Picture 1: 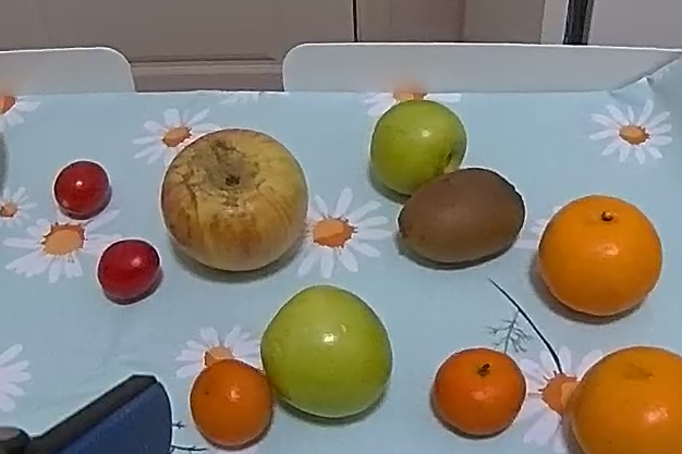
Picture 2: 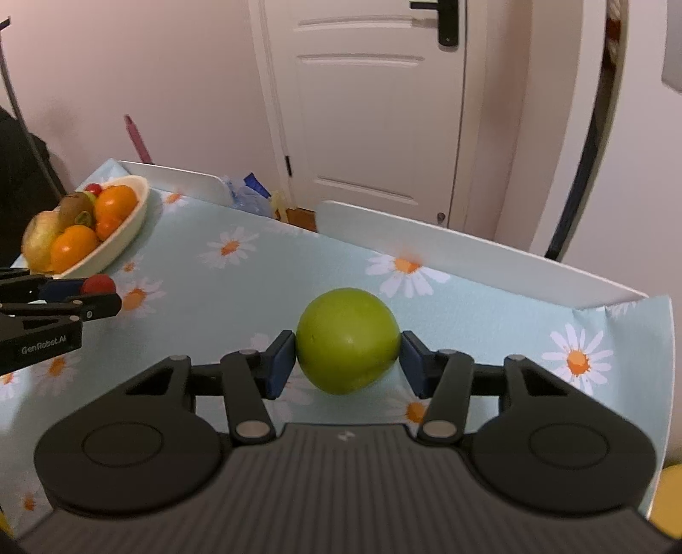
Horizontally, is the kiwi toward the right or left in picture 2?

left

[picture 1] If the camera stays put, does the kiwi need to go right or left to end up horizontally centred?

left

